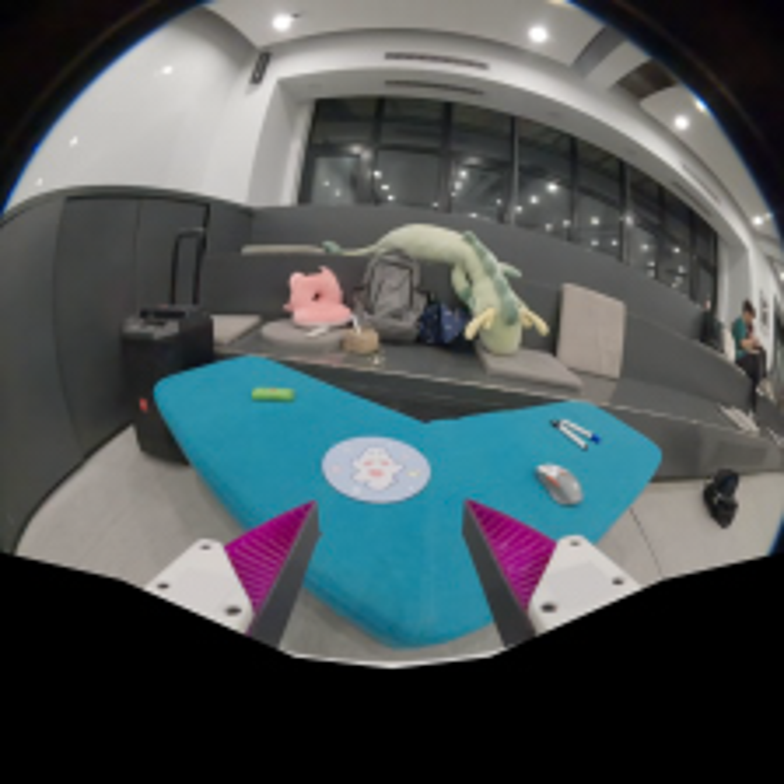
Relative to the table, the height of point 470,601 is 0.0cm.
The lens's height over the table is 34.6cm.
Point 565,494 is 1.7cm above the table.
